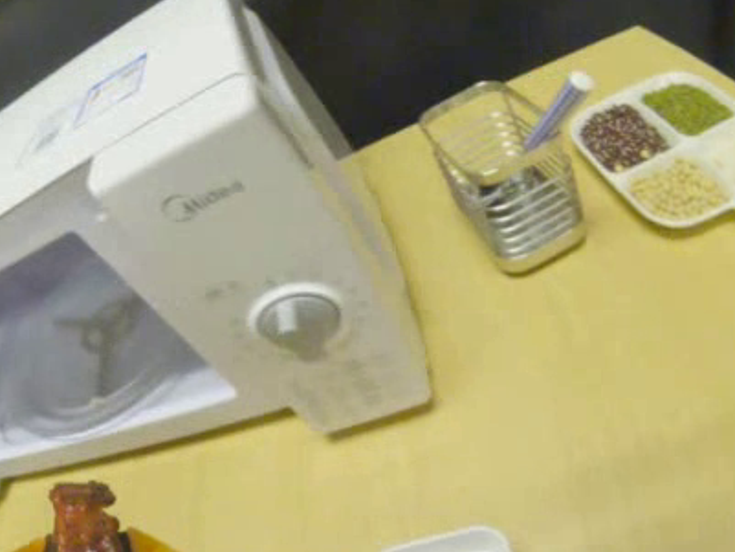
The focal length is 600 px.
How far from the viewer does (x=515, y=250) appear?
0.413 meters

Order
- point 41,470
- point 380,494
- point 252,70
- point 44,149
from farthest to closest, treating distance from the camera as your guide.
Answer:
point 41,470, point 380,494, point 44,149, point 252,70

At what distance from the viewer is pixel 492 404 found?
35.8cm

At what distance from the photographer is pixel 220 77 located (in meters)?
0.235

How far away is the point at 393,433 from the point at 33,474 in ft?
1.070

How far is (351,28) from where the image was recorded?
2.042 feet

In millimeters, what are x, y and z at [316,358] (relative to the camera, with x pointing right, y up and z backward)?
(-26, -48, -308)

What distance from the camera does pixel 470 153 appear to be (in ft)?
1.519

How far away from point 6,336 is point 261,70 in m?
0.431

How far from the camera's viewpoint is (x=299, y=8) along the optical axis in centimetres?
59.6

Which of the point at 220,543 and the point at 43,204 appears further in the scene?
the point at 220,543

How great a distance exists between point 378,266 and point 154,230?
0.373 ft

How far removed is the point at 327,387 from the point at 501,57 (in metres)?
0.540

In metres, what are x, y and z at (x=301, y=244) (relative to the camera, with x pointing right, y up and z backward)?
(-0.029, 0.015, -0.256)

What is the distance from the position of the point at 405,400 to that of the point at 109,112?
251mm

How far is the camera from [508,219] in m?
0.419

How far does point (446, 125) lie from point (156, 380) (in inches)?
13.07

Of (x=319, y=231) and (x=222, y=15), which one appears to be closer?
(x=319, y=231)

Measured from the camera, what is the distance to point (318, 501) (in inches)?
13.71

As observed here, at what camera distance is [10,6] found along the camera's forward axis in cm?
50.8

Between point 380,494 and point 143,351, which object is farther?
point 143,351

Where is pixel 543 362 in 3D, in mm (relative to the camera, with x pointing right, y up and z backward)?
(119, -57, -366)

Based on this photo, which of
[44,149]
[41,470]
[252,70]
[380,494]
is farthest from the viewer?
[41,470]
